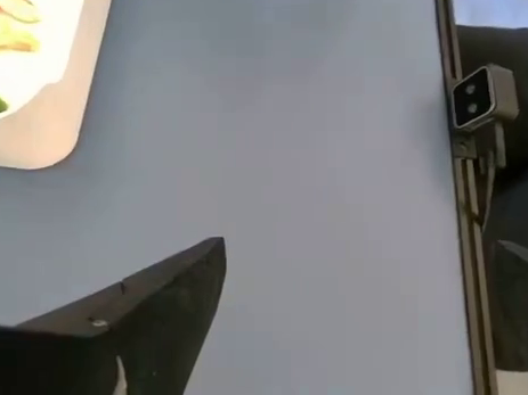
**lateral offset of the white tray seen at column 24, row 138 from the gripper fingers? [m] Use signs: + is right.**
-0.158

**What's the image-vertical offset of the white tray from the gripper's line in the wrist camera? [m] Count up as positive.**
+0.019

